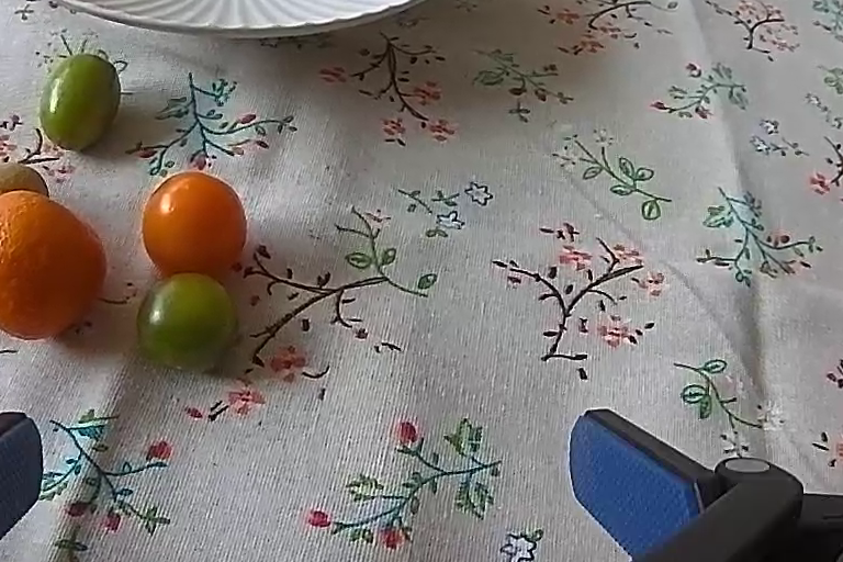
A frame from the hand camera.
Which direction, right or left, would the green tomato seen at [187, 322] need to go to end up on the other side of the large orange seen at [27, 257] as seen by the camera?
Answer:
left
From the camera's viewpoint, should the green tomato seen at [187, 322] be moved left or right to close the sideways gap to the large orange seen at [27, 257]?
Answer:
left
